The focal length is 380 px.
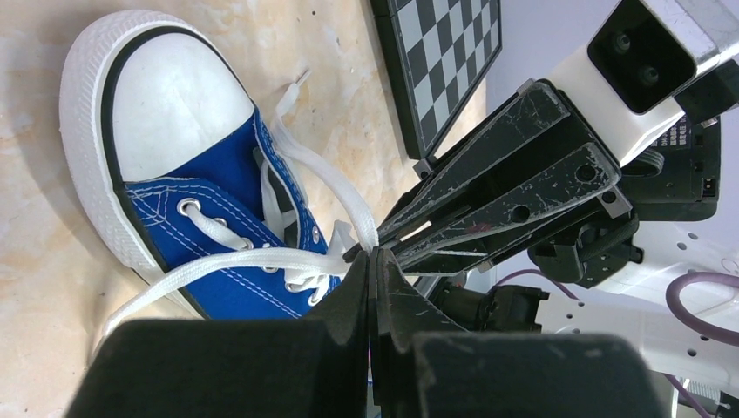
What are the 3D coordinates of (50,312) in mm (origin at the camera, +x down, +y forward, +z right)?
(44, 159, -139)

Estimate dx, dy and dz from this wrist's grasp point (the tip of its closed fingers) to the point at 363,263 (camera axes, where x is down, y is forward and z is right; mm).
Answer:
(-1, -23, -4)

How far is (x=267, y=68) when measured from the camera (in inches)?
9.37

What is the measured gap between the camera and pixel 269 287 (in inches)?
8.06

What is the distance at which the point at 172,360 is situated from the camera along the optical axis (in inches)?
1.24

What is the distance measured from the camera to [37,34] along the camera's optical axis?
0.142 metres

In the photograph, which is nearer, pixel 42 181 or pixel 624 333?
pixel 42 181

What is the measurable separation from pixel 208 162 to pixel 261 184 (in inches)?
1.31

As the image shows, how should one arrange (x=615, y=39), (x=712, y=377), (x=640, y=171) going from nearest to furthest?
(x=615, y=39)
(x=640, y=171)
(x=712, y=377)

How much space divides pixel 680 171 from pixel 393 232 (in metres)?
0.171

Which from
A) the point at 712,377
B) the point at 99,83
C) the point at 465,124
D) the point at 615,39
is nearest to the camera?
the point at 99,83

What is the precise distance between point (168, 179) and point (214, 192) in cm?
2.0

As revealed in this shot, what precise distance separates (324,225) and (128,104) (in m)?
0.188

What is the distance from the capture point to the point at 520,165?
18.1 cm

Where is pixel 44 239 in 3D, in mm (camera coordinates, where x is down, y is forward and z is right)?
(13, 154, -137)

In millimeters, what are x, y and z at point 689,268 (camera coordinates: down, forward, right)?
(45, 279, 235)

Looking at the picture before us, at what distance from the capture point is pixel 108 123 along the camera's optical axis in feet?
0.450

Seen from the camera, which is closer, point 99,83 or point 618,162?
point 99,83

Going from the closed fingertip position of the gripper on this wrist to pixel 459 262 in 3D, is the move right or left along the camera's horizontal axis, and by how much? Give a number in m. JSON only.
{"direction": "right", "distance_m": 0.048}

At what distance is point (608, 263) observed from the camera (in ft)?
0.928

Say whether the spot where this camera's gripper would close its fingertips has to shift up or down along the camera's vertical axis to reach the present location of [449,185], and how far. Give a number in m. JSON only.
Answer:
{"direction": "up", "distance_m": 0.030}

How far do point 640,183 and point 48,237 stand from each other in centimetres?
30.5

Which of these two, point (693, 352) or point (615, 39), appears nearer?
point (615, 39)

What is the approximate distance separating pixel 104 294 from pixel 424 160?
0.189 m

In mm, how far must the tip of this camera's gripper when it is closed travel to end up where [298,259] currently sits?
43

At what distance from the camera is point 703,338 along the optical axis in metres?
0.363

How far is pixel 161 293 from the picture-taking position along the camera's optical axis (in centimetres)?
17.2
